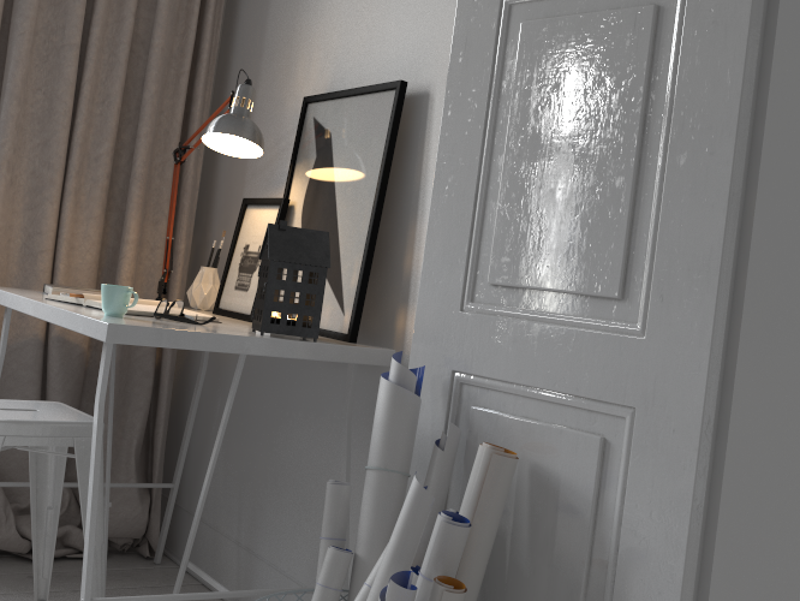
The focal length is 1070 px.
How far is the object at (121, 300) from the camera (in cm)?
222.3
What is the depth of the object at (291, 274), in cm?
231.3
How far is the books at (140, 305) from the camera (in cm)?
253.7
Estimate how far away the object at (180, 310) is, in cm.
235.3
